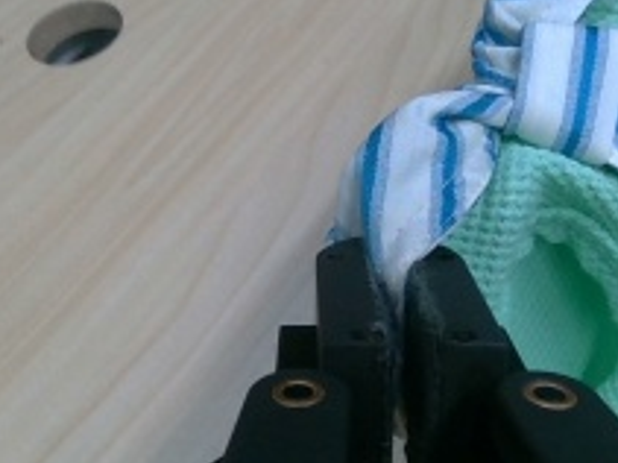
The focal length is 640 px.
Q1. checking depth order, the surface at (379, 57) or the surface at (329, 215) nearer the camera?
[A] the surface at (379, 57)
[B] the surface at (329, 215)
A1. B

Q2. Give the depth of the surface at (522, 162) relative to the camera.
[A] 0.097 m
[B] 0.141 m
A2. A

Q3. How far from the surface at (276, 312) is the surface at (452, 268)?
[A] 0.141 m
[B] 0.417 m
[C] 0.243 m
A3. A

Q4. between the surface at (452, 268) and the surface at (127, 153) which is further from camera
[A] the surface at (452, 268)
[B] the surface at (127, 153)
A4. B

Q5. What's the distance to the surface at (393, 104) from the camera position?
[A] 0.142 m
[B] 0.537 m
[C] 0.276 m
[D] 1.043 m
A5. C

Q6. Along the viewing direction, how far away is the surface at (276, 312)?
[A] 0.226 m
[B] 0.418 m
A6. A

